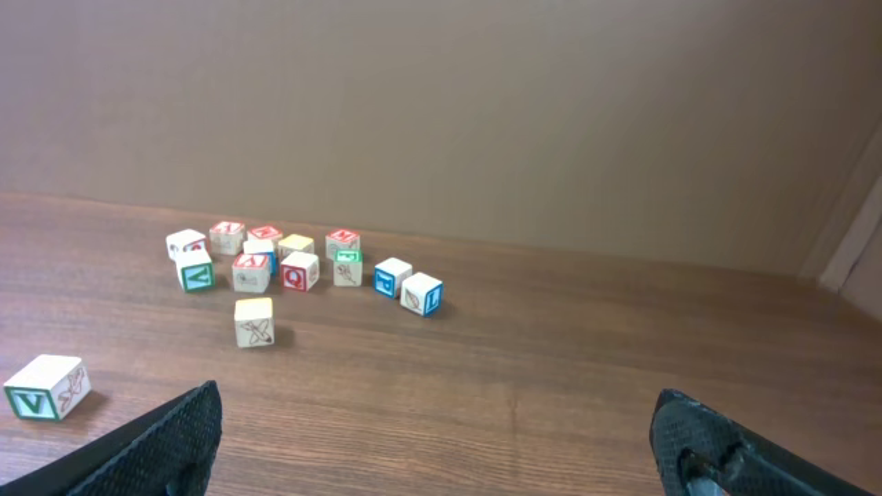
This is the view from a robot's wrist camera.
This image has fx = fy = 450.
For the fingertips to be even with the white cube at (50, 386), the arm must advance 5.9 inches.
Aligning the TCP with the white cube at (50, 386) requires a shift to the left.
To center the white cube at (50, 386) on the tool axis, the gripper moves 9.9 inches left and 5.1 inches down.
